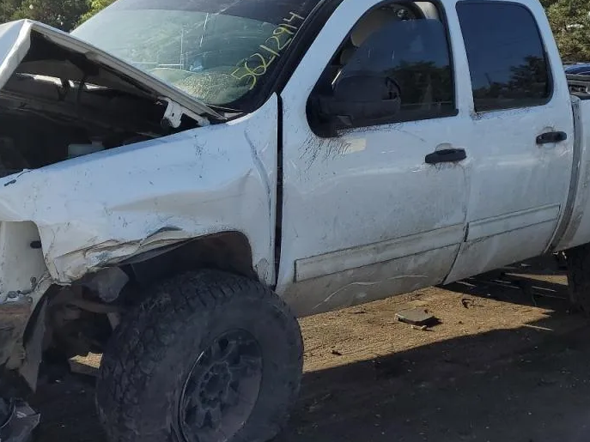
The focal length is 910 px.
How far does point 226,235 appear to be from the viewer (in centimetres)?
379

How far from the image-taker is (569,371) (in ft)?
18.3

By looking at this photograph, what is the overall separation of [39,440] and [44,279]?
69 centimetres

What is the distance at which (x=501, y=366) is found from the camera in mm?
5620

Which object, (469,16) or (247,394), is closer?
(247,394)

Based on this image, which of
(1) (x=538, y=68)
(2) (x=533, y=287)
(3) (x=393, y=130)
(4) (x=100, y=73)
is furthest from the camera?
(2) (x=533, y=287)

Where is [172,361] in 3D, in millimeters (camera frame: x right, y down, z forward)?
(-477, 547, 3501)

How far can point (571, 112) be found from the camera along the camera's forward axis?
550cm

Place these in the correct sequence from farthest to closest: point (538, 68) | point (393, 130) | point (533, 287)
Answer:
point (533, 287) → point (538, 68) → point (393, 130)

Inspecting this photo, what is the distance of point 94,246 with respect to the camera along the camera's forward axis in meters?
3.19

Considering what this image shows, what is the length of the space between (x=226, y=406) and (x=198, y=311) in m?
0.56

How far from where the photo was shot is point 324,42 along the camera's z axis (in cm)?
409

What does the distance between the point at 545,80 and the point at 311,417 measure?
2.37 m

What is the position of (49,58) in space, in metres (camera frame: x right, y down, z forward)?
(-0.96, -0.64, 3.49)

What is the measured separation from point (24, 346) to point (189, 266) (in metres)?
0.84

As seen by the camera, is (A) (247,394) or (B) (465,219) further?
(B) (465,219)

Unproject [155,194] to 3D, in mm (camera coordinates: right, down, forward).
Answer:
(-514, -98, 3330)

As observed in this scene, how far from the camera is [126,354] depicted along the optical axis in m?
3.48

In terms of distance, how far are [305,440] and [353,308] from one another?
2436mm

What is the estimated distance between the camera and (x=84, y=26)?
5.10 m

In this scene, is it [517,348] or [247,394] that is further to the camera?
[517,348]

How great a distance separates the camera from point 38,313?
341 cm

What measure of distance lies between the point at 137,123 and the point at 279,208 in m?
0.71
